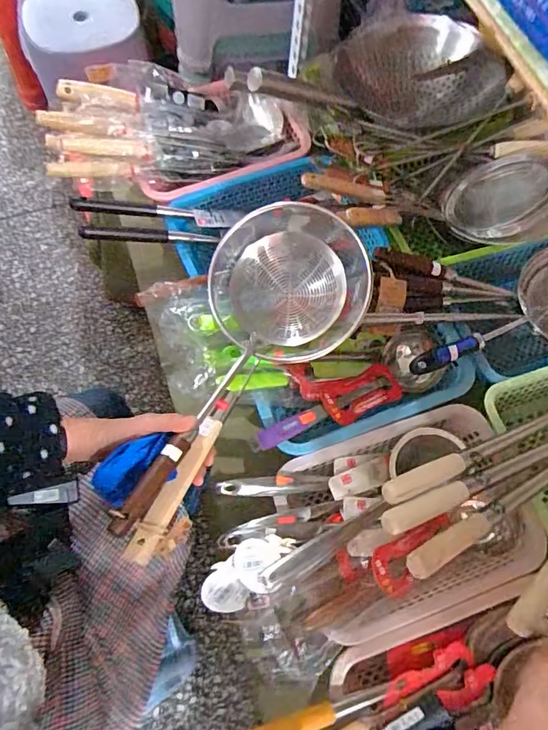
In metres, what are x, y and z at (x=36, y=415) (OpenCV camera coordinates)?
(-0.230, 0.049, 0.474)

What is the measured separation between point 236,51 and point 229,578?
2.785 feet

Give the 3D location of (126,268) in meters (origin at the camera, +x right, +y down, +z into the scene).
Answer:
(-0.387, -0.253, 1.280)

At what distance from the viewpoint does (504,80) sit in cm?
83.0

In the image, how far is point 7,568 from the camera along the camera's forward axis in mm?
444

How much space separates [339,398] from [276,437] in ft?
0.39

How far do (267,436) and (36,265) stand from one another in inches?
38.81

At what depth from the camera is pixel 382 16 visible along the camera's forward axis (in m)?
0.90

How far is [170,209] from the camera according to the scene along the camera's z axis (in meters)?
0.75

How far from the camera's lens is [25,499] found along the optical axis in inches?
18.94

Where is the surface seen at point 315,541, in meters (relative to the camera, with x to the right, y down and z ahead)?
(0.048, 0.202, 0.560)

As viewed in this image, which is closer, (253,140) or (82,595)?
(82,595)

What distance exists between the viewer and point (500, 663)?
58.7cm

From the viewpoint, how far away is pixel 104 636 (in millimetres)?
497

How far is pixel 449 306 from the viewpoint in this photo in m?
0.71

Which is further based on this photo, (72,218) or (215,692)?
(72,218)

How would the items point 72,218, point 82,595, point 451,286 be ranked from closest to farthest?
point 82,595, point 451,286, point 72,218

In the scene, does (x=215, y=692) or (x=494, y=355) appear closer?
(x=494, y=355)

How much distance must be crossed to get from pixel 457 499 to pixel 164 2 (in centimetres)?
124.0

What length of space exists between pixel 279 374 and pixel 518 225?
15.79 inches

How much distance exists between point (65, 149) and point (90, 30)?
471 mm

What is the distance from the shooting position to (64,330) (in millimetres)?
1229

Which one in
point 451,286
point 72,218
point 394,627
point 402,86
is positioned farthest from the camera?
point 72,218
